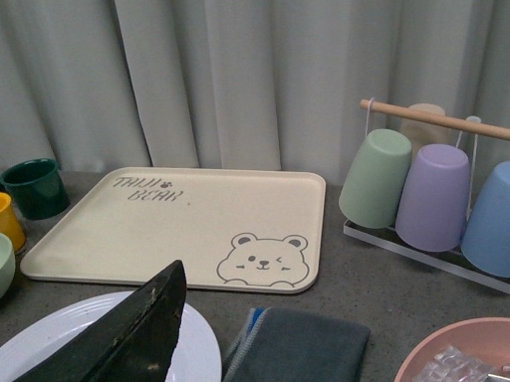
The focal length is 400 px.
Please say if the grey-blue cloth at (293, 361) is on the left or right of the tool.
Aligning the TCP with the grey-blue cloth requires a shift to the left.
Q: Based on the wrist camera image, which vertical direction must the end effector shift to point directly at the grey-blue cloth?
From the wrist cam's viewpoint, getting the tool on the grey-blue cloth means going down.
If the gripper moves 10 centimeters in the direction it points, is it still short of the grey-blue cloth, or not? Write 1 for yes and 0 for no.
1
